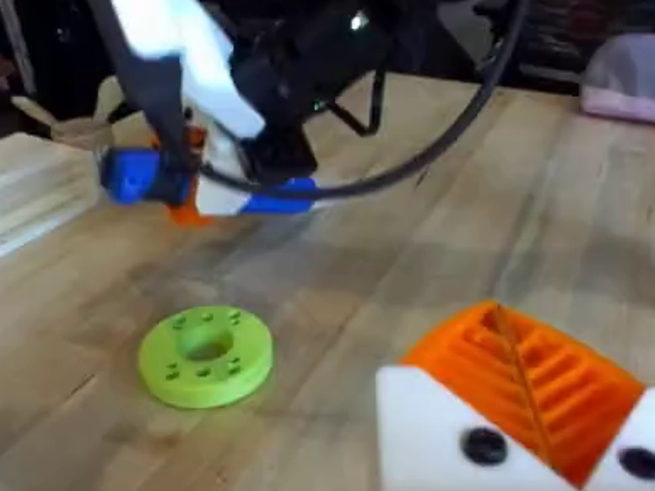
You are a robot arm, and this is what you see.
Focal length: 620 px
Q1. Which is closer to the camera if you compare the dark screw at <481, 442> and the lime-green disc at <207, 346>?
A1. the dark screw

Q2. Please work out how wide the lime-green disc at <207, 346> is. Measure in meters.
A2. 0.09m

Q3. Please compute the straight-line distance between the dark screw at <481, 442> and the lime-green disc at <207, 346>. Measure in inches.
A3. 13in

